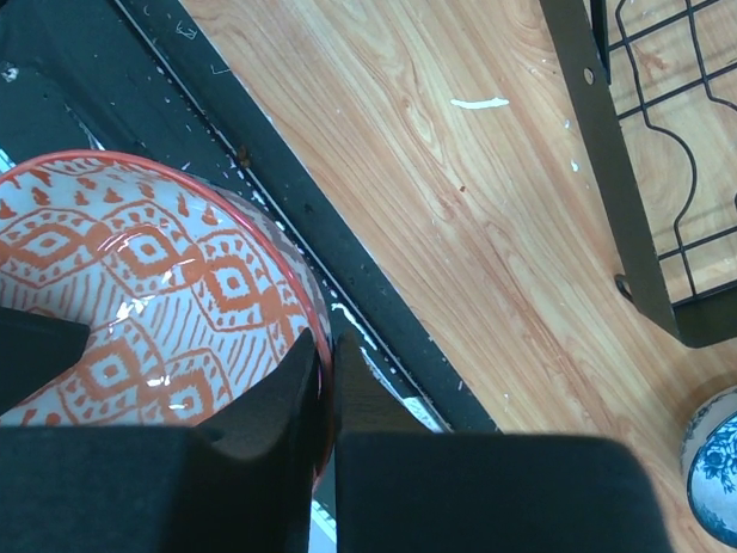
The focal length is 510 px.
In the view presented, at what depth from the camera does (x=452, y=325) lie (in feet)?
1.17

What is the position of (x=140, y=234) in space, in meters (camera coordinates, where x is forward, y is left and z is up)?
(0.161, 0.073, 0.013)

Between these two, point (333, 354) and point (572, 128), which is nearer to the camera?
point (333, 354)

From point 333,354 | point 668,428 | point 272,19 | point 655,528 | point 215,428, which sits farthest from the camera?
point 668,428

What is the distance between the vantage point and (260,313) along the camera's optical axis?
172 millimetres

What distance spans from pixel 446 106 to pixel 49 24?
0.24m

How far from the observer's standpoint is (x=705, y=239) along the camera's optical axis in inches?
13.03

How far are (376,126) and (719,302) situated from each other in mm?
231

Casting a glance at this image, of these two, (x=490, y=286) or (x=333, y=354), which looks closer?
(x=333, y=354)

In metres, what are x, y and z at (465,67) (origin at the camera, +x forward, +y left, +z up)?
(0.306, -0.058, 0.125)

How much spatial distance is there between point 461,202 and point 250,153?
0.459 ft

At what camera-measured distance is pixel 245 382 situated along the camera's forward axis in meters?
0.18

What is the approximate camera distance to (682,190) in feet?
1.07

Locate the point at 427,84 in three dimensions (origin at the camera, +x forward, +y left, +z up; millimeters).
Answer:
(310, -35, 116)

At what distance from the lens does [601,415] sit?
0.38m

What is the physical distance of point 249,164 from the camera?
1.087ft

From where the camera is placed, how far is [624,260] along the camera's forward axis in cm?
31.8

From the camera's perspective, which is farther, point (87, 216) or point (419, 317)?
point (419, 317)

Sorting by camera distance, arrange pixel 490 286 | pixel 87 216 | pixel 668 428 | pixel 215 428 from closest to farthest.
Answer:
1. pixel 215 428
2. pixel 87 216
3. pixel 490 286
4. pixel 668 428

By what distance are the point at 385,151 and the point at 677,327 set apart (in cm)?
19.1

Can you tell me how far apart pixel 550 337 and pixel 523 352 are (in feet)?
0.07

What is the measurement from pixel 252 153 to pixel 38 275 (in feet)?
0.63

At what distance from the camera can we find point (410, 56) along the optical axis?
305mm
